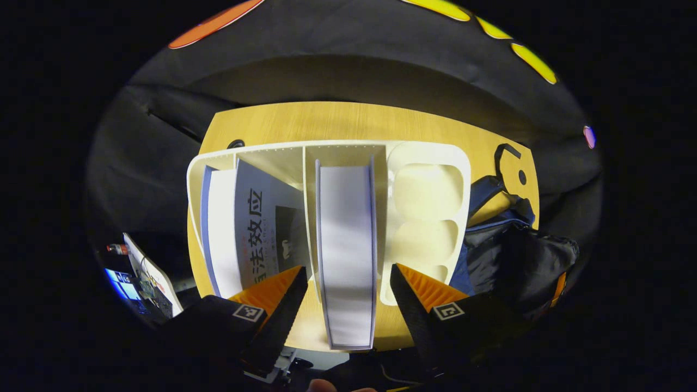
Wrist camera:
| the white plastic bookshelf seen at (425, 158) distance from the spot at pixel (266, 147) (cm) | 15.1 |
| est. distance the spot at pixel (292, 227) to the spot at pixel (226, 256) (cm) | 11.5 |
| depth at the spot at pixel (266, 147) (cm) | 14.5 |
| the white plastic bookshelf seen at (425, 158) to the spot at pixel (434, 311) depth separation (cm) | 8.4 |
